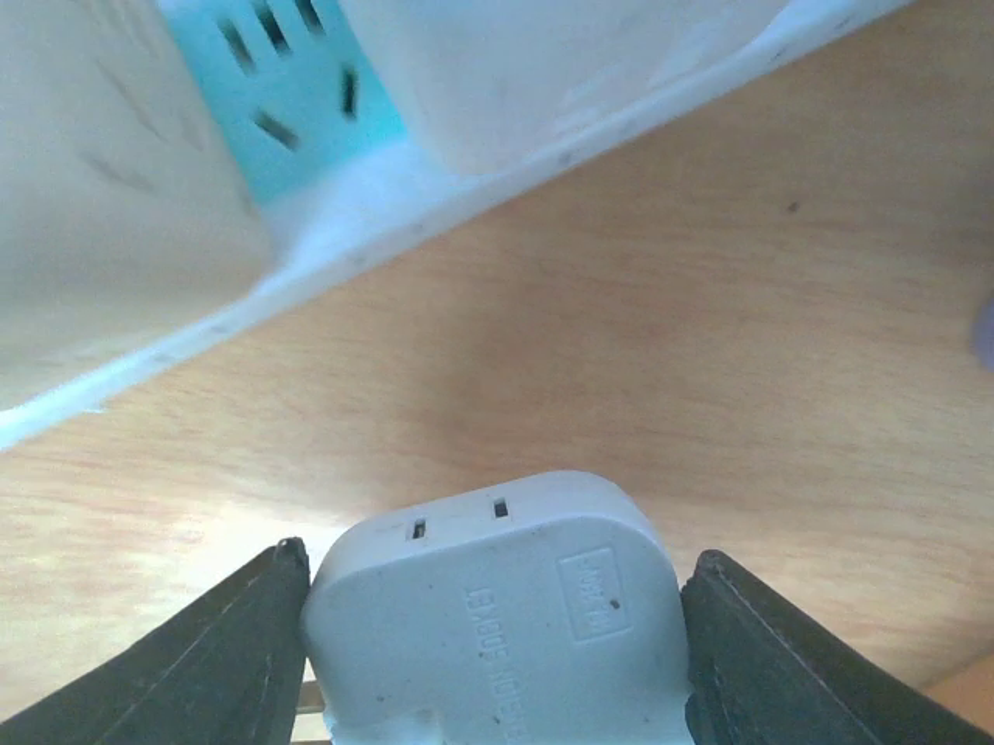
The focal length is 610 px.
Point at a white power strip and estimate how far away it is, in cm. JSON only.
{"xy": [389, 200], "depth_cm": 9.8}
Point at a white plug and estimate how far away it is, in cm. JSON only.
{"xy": [508, 613], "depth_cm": 8.0}
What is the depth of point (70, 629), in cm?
13.7
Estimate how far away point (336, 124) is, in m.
0.094
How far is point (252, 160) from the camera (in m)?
0.094
